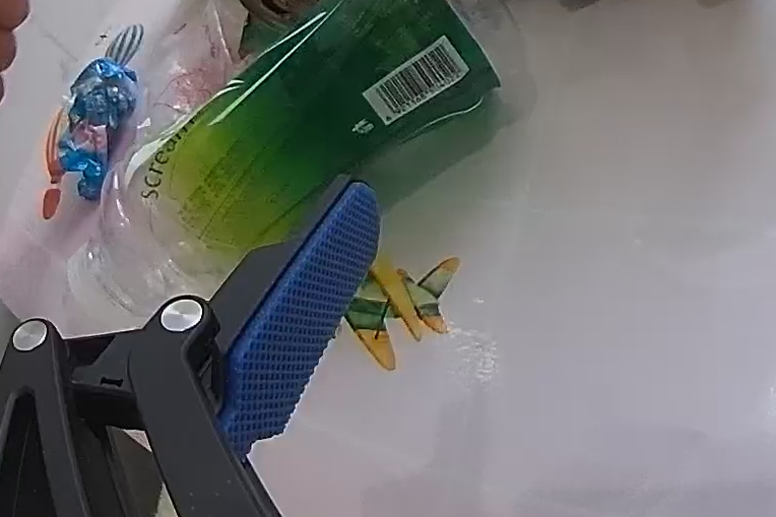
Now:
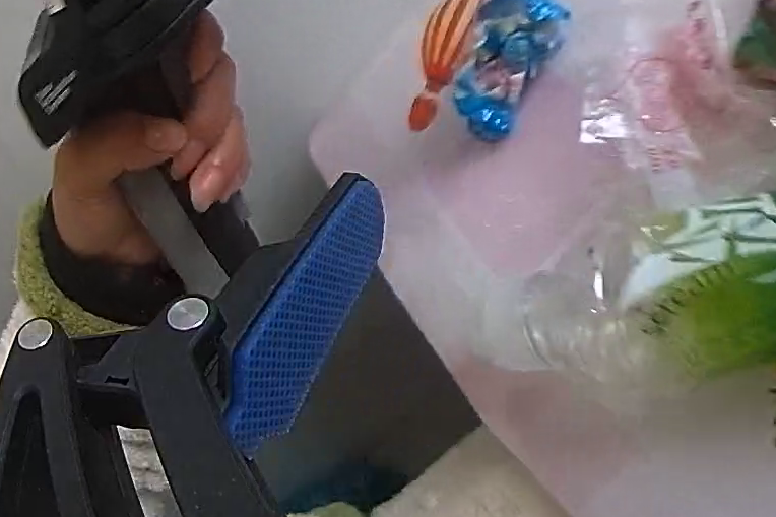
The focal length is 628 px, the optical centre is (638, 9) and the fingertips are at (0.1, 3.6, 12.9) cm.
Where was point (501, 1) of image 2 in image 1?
[84, 73]
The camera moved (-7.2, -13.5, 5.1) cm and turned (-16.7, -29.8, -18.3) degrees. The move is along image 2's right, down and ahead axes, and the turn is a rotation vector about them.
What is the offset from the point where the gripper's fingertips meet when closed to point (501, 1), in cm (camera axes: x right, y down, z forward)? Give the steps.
In image 1: (84, 73)
Lens distortion: too large to triangulate
Depth by eye ≈ 32.9 cm
Right of the camera = (x - centre x) * depth / focal length = (501 - 638) * 32.9 / 628 = -7.2 cm
Down from the camera = (y - centre y) * depth / focal length = (1 - 9) * 32.9 / 628 = -0.4 cm
Offset = (right, down, depth) - fingertips = (-7.2, -0.4, 32.9) - (0.1, 3.6, 12.9) = (-7.3, -4.0, 20.0) cm
Between the fingers? no
